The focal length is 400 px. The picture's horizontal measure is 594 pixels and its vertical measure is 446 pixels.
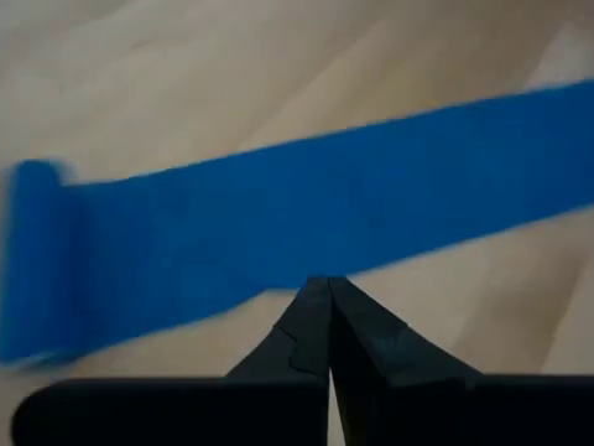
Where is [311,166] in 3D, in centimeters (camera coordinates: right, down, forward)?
(1.0, -3.8, 27.1)

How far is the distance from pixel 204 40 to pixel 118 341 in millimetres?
240

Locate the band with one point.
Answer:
(361, 197)

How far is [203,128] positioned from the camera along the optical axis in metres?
0.279

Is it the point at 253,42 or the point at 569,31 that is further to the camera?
the point at 569,31

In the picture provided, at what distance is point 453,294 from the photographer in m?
0.237

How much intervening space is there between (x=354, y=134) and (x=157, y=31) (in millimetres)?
183

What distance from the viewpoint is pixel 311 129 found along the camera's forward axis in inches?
11.32

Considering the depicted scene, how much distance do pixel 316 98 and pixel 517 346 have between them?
0.211 m

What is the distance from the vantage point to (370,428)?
0.066 metres

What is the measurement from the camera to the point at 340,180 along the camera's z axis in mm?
268

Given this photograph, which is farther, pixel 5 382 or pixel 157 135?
pixel 157 135

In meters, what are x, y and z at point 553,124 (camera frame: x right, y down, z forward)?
(0.198, -0.076, 0.311)

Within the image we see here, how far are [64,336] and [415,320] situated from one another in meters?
0.182

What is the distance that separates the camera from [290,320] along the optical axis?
77 mm

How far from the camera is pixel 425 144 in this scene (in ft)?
0.951

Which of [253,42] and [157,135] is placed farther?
[253,42]

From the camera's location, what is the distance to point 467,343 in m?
0.224
